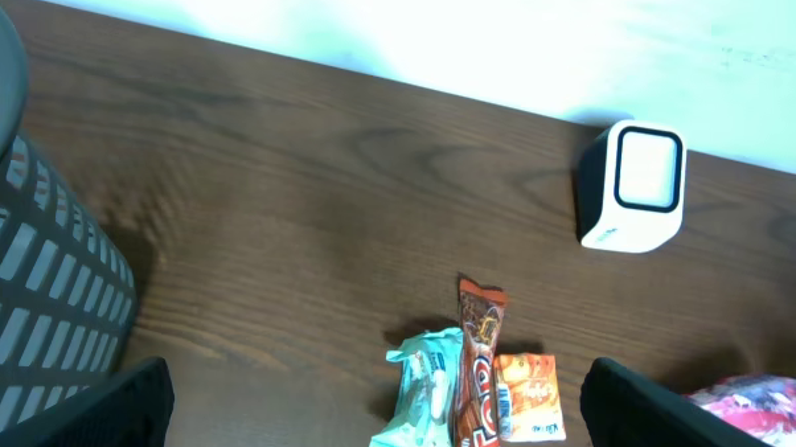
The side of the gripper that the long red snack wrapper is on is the right.
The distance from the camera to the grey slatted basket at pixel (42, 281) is 227 mm.
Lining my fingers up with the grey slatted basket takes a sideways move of 178 mm left.
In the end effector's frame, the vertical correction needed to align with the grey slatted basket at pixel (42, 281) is 53 mm down.
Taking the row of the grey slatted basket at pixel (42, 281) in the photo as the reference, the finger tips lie below it.
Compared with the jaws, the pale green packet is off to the right.
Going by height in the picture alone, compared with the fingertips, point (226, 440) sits lower.
